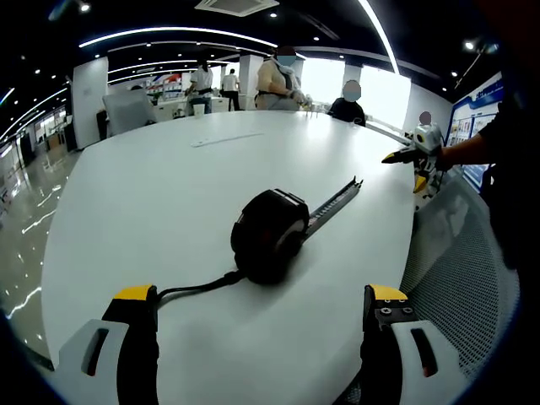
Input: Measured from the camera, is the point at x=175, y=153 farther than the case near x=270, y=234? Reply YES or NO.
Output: YES
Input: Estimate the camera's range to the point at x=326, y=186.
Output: Around 15.1 inches
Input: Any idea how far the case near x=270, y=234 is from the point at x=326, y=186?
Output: Around 11.0 inches
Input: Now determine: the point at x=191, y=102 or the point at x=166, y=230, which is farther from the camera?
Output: The point at x=191, y=102
